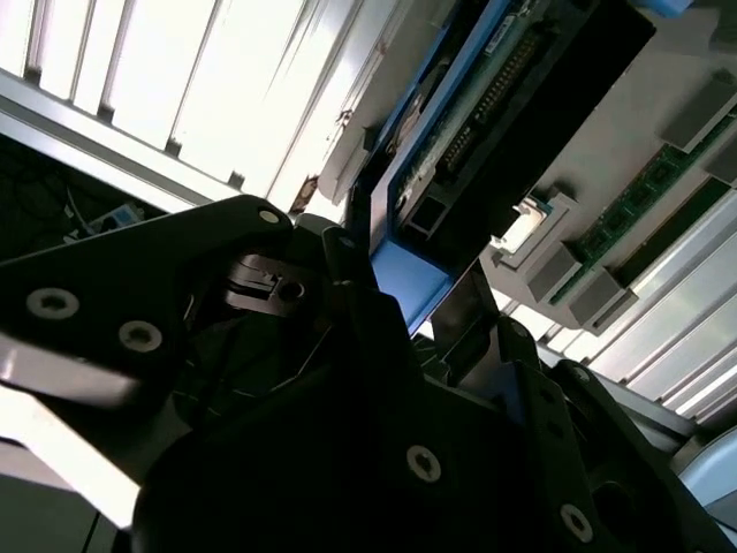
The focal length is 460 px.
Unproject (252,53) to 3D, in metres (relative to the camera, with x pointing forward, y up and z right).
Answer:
(0.238, 0.116, -0.060)

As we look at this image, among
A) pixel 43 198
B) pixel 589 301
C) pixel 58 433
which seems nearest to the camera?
pixel 58 433

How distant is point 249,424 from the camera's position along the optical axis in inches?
2.66

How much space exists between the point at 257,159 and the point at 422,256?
18.1 cm

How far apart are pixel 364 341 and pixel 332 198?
0.642 feet

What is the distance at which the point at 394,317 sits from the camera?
0.09m

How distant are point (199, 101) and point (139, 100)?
1.32 inches

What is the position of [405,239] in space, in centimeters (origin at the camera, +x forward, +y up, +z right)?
(11.8, 0.9, 1.0)

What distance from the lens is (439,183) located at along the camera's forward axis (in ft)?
0.36

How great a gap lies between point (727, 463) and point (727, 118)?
27.2 cm

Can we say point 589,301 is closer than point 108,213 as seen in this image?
Yes

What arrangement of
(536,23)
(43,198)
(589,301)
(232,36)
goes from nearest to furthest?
(536,23)
(232,36)
(589,301)
(43,198)

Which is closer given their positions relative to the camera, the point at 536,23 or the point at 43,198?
the point at 536,23

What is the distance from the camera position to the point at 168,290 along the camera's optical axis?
0.250 ft

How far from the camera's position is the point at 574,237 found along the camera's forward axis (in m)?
0.28

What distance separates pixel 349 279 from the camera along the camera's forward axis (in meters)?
0.11

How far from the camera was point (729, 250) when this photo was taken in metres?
0.29

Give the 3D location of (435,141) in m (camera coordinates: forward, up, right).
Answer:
(0.124, 0.036, 0.019)

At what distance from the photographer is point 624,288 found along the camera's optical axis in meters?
0.27

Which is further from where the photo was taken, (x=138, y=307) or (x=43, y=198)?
(x=43, y=198)

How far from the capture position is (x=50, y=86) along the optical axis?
0.813 feet

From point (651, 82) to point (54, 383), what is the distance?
0.28 m

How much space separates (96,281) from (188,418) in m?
0.03
